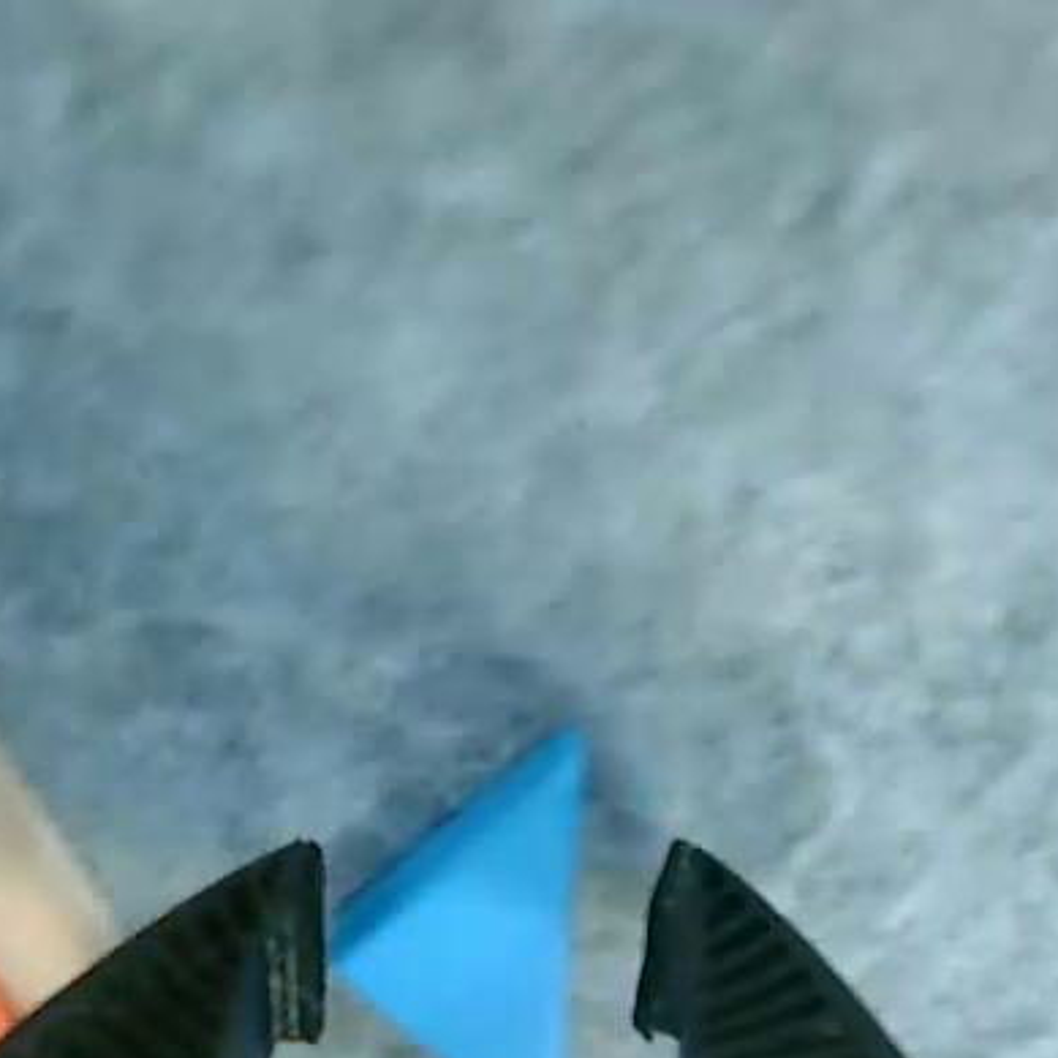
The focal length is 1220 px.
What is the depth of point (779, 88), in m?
0.097
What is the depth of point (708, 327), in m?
0.104
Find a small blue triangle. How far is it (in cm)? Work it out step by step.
Pixel: (450, 939)
Opposite edges: (336, 923), (570, 937)
Size in pixels = √((570 − 336)² + (937 − 923)²) = 234 px
Real size ≈ 2.4 cm
Depth = focal length × real size ÷ size in pixels = 1220 × 2.4 ÷ 234 = 12.5 cm
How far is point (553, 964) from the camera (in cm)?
12.3
